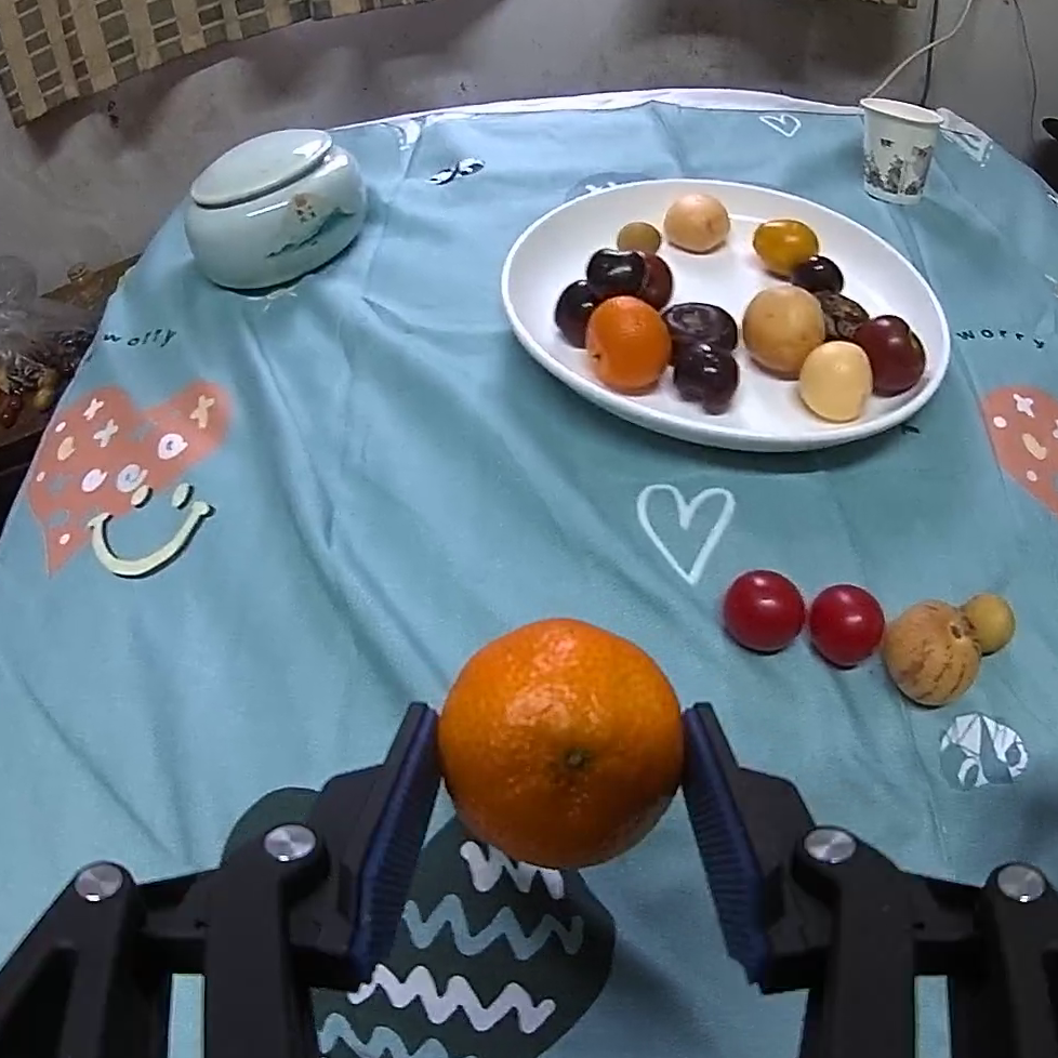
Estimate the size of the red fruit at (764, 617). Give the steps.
Real size ≈ 3.1 cm
Opposite edges: (764, 571), (764, 652)
Size in the image = 652 - 571 = 81 px
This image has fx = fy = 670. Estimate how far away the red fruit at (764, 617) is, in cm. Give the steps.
Depth = focal length · real size / size in the image = 670 · 3.1 / 81 = 25.6 cm
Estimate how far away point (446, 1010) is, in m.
0.180
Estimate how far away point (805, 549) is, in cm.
27.6
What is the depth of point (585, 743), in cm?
10.2
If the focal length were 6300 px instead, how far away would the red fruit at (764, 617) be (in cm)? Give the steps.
Depth = focal length · real size / size in the image = 6300 · 3.1 / 81 = 241.1 cm
